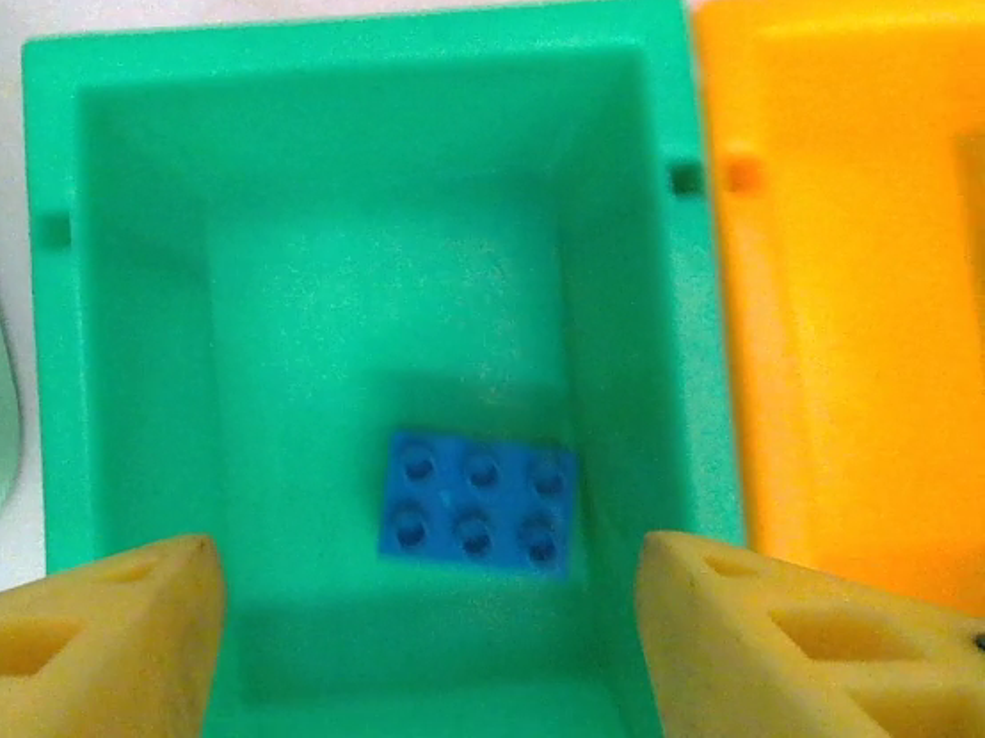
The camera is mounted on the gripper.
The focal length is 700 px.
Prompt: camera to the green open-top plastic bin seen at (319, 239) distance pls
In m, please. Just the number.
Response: 0.196

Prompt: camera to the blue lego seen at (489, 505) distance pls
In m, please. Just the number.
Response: 0.174

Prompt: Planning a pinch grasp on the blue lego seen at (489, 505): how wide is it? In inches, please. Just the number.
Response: 1.2

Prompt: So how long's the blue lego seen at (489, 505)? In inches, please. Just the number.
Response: 1.8

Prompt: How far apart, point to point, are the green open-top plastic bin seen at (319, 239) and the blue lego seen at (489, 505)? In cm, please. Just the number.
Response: 8.5

